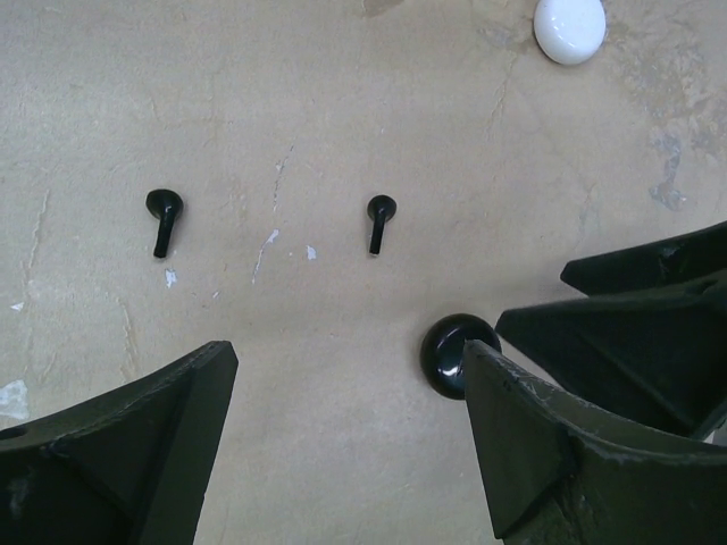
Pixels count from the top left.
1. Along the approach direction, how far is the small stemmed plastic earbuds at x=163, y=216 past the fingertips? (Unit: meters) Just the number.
0.078
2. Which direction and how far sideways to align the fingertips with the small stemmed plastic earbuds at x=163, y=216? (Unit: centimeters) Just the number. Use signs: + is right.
-8.7
